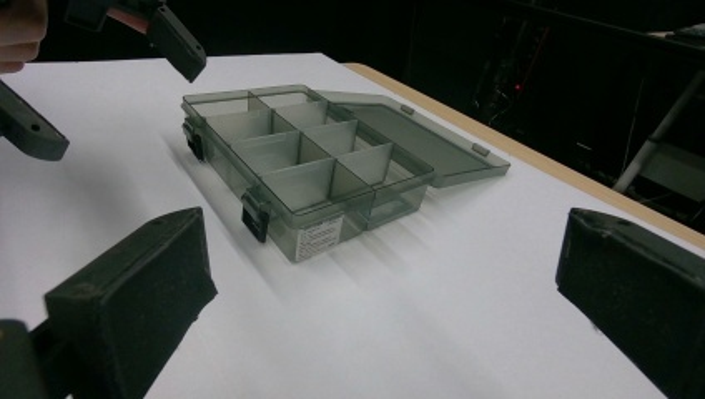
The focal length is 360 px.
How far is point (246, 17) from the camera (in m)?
1.03
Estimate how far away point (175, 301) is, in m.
0.07
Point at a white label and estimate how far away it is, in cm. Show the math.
Position in the image: (320, 236)
Opposite edges: (296, 247), (340, 229)
Size in the image = sqrt((340 - 296)**2 + (247 - 229)**2) = 48 px
Physical size ~ 3.2 cm
Distance from the camera = focal length * physical size / size in the image = 360 * 3.2 / 48 = 24.0 cm
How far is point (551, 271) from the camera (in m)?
0.27
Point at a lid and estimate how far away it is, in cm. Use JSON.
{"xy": [463, 162], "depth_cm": 38.4}
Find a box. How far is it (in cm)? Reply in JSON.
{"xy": [330, 158], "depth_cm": 27.1}
